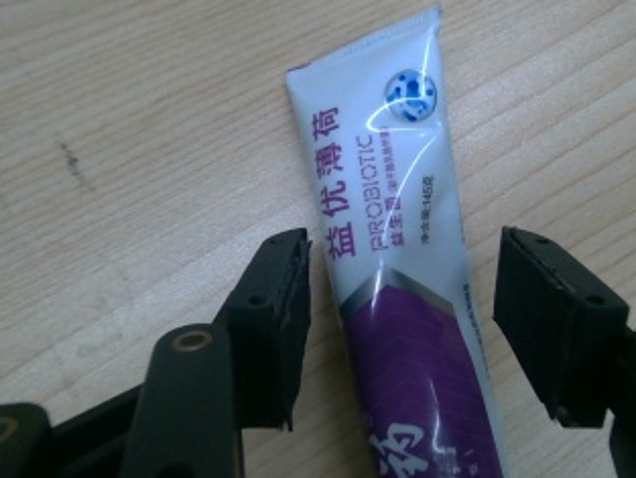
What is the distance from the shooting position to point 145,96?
131 millimetres

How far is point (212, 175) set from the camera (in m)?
0.128

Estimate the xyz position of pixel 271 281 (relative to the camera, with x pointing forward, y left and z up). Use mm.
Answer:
(78, 8, -7)

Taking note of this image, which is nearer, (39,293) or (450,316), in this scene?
(450,316)

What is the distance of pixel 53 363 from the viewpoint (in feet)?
0.410

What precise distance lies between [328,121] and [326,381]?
0.228 ft

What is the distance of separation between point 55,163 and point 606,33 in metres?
0.167

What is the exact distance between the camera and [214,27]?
0.433 ft

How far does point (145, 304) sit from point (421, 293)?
7.5 cm

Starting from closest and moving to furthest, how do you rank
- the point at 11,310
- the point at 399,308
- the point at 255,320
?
the point at 255,320 < the point at 399,308 < the point at 11,310

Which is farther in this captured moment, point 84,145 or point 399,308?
point 84,145

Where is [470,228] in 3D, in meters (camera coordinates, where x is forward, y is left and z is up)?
(0.124, -0.044, 0.003)

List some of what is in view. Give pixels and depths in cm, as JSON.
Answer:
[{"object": "toothpaste tube", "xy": [389, 249], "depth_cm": 10.0}]

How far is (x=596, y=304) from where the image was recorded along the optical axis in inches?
2.61

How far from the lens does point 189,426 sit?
5.4 centimetres

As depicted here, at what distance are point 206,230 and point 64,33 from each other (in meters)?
0.071

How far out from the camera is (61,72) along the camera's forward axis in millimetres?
132

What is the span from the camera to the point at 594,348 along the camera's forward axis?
0.067 metres
